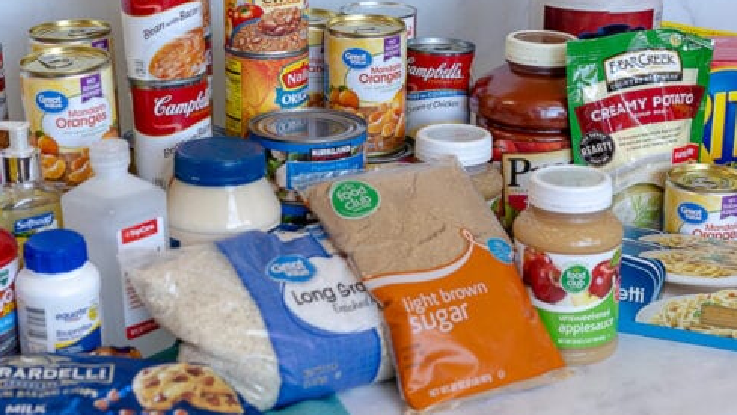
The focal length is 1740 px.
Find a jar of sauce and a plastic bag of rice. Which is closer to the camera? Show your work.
Jar of sauce: pixel (525, 112), depth ≈ 168.1 cm
Plastic bag of rice: pixel (269, 316), depth ≈ 142.2 cm
Compare the depths: 142.2 < 168.1
Closer: plastic bag of rice
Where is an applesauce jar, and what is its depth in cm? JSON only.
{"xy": [571, 258], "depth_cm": 148.4}
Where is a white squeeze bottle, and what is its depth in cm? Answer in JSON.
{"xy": [118, 234], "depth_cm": 146.6}
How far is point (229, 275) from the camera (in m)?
1.443
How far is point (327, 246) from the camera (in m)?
1.514
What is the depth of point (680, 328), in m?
1.559
